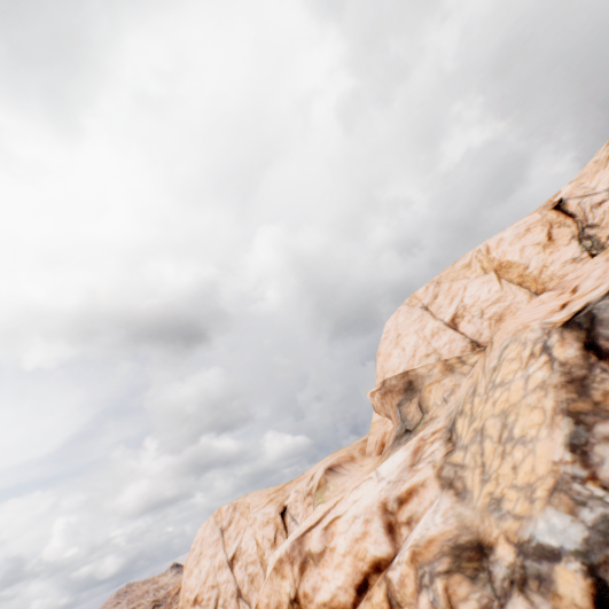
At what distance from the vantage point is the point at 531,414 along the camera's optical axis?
11.0m

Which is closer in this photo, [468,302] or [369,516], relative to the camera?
[369,516]

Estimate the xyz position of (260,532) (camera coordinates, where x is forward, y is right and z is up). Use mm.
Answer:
(38986, -4673, -24725)

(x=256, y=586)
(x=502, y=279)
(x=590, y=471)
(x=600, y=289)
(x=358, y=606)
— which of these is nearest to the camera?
(x=590, y=471)

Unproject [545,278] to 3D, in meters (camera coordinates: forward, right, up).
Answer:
(27.61, 17.94, 1.91)

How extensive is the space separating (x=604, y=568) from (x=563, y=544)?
3.03 ft

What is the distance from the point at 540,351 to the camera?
1182 centimetres

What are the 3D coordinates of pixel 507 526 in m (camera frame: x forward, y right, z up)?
(10.18, 5.68, -6.24)

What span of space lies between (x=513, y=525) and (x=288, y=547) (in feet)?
32.3

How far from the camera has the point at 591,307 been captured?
11.3 m

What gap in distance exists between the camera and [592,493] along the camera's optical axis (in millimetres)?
8652

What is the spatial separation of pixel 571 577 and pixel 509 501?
2415 mm

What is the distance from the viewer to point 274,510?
128 feet

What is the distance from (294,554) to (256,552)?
103 ft

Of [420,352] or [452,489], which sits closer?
[452,489]

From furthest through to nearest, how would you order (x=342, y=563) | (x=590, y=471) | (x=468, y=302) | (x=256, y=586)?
1. (x=256, y=586)
2. (x=468, y=302)
3. (x=342, y=563)
4. (x=590, y=471)

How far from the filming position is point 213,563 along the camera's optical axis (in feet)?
149

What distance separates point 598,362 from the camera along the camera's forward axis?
1061 centimetres

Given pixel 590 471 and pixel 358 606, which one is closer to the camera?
pixel 590 471

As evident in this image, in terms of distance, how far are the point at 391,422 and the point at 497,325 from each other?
13.3 m

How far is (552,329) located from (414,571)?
29.0ft

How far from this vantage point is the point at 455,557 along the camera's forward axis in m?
10.8

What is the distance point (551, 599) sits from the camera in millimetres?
8291
